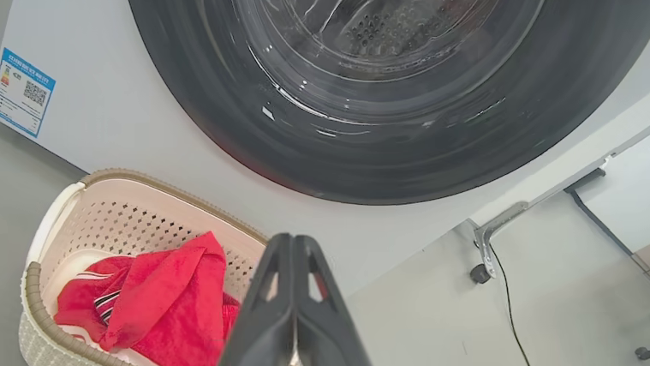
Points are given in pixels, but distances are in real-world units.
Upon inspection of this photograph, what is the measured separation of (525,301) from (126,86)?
137.9cm

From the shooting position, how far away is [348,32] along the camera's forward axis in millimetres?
439

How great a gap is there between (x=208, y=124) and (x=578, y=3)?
0.357 metres

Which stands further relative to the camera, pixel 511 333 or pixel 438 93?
pixel 511 333

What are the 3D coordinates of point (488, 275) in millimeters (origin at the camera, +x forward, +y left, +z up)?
(1225, -451, -259)

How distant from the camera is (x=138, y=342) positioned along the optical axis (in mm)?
409

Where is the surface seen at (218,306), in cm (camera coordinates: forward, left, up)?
(46.2, 11.8, -13.8)

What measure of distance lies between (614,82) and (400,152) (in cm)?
19.4

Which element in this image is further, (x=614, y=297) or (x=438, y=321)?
(x=614, y=297)

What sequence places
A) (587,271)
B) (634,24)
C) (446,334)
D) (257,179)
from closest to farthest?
(634,24)
(257,179)
(446,334)
(587,271)

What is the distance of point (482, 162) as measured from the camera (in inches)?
17.39

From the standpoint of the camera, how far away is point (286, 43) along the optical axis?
1.477ft

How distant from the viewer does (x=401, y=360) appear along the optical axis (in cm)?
80.3

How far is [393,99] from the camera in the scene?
18.36 inches

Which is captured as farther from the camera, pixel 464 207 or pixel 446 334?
pixel 446 334

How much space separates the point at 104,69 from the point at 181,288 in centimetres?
25.5

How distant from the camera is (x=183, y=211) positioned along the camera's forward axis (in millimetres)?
487

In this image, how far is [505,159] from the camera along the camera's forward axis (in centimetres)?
43.6

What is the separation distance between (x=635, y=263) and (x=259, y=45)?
384.6 cm

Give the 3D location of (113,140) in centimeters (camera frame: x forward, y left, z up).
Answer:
(49.8, 26.1, 5.2)

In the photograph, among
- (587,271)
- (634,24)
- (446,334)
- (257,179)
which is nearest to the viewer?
(634,24)

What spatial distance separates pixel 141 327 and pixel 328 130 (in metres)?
0.268

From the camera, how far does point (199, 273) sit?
0.467 m
